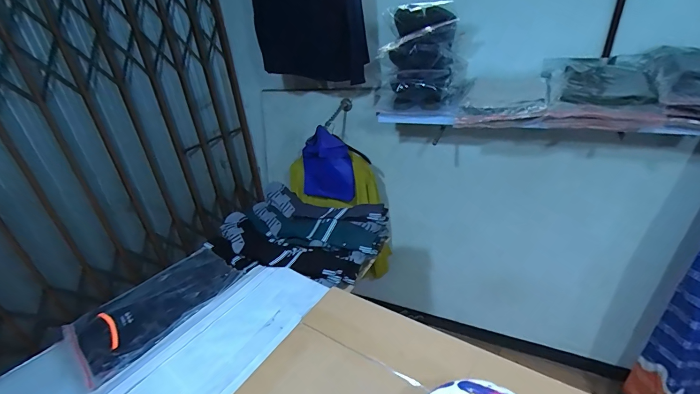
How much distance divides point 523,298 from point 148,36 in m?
2.378

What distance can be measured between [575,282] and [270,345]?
1469 mm

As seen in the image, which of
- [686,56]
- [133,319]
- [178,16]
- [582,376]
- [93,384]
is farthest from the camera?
[178,16]

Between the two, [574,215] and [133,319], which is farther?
[574,215]

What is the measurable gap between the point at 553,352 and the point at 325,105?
1.681 metres

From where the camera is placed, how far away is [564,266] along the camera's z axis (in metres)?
1.589

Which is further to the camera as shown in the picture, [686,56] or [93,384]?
[686,56]

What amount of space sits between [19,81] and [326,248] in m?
1.196

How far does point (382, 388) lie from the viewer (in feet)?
1.983

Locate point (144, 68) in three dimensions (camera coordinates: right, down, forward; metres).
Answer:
(-1.090, -0.680, 1.798)

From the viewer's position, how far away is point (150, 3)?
1.866m

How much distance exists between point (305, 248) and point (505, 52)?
1.584m

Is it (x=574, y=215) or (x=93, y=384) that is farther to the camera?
(x=574, y=215)

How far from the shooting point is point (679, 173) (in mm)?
1230

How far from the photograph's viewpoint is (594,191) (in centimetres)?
146.0

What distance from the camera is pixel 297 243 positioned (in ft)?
3.925

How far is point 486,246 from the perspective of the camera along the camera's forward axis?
175.7cm

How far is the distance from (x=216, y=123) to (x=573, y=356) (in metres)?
2.293

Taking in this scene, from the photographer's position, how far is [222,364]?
697 millimetres

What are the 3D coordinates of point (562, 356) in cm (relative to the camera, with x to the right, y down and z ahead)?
(101.0, 76.0, 161.5)

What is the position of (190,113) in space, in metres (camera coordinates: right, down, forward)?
(-0.984, -0.514, 2.096)

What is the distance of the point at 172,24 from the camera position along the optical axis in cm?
183.5

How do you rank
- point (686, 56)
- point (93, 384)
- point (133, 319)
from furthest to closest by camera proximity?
point (686, 56), point (133, 319), point (93, 384)
